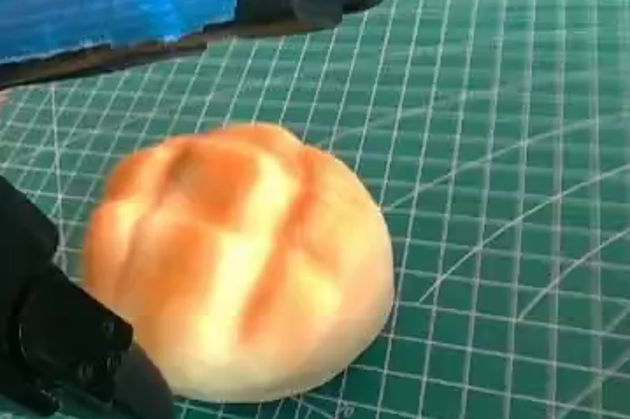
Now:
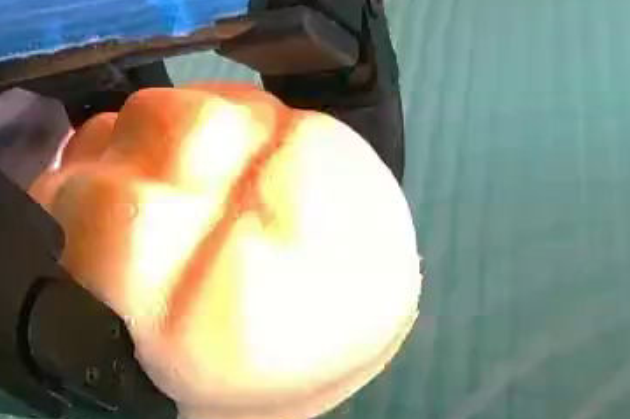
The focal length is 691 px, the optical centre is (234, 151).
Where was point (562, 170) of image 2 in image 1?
[573, 45]
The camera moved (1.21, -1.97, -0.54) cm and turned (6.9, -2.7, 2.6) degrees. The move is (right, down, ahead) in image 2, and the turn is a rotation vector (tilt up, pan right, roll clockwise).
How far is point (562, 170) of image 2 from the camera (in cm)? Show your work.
Match in image 1: (573, 45)
Lens distortion: small
Without the rotation = (573, 45) rotated by (-6.9, 2.7, -2.6) degrees = (606, 111)
Shift in y = 111 - 170 = -59 px
Pixels from centre = 111 - 151 = -40 px
Depth = (focal length * move down - pixels from centre * move ahead) / shift = (691 * (-1.97) - (-40) * (-0.54)) / (-59) = (-1361.27 - 21.6) / (-59) = -1382.87 / (-59) = 23.4 cm
